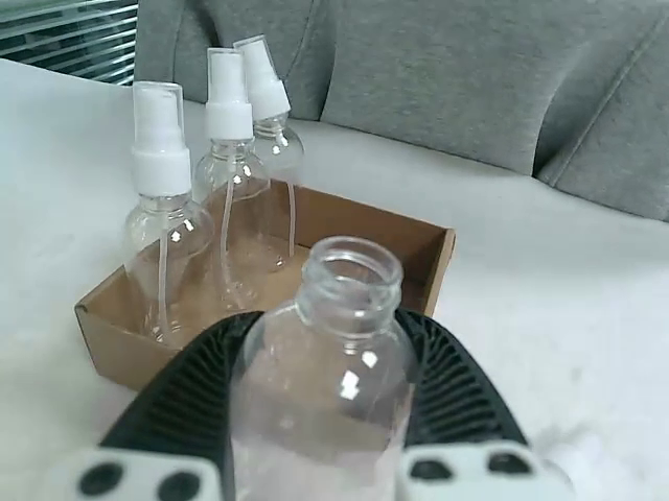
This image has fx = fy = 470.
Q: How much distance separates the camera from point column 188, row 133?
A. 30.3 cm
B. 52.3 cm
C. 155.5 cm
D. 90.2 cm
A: B. 52.3 cm
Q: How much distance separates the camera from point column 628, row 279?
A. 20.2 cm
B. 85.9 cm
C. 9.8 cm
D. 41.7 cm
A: D. 41.7 cm
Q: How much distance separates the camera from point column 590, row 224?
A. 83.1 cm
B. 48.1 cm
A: B. 48.1 cm
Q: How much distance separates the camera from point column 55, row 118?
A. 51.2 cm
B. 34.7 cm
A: A. 51.2 cm
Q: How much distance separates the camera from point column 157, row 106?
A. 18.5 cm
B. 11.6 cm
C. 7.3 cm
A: A. 18.5 cm
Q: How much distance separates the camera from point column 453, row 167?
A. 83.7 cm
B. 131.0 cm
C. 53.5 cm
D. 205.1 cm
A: C. 53.5 cm
